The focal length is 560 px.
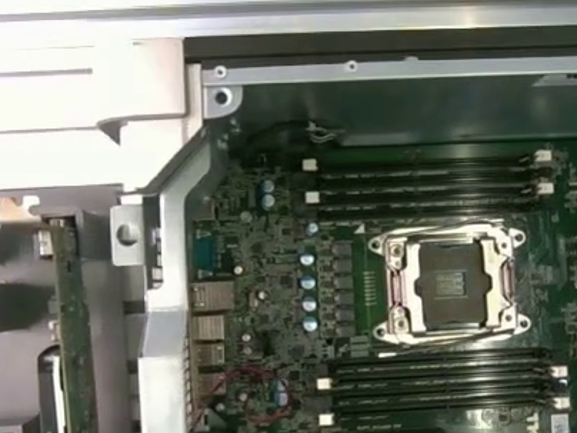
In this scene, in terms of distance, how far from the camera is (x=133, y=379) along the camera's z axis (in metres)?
0.367

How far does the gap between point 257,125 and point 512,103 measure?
13.2cm

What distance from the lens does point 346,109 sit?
0.271 m

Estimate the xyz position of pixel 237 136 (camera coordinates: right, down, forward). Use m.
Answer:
(-0.028, -0.043, 0.314)

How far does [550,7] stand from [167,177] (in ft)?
1.027

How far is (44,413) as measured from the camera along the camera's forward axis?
0.286m

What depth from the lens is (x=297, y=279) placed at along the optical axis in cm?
35.7

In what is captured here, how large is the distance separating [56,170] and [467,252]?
277 millimetres

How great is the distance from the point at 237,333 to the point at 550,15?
0.998 feet

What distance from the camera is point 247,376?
1.141 ft

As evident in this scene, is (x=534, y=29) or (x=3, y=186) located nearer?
(x=534, y=29)

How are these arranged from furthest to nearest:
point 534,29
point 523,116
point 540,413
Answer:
point 540,413 → point 523,116 → point 534,29

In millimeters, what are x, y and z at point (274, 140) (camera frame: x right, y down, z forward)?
(-8, -44, 337)

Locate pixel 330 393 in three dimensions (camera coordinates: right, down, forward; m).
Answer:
(0.026, 0.111, 0.344)

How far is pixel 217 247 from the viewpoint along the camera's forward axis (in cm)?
35.8

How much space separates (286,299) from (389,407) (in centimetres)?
9.5

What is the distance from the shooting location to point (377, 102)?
261mm

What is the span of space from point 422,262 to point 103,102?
22.1cm

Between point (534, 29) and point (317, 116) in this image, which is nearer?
point (534, 29)

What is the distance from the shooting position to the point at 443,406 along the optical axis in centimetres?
34.8

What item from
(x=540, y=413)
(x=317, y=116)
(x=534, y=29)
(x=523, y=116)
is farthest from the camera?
(x=540, y=413)

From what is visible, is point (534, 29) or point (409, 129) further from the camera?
point (409, 129)

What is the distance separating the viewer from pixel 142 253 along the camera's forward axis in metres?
0.224
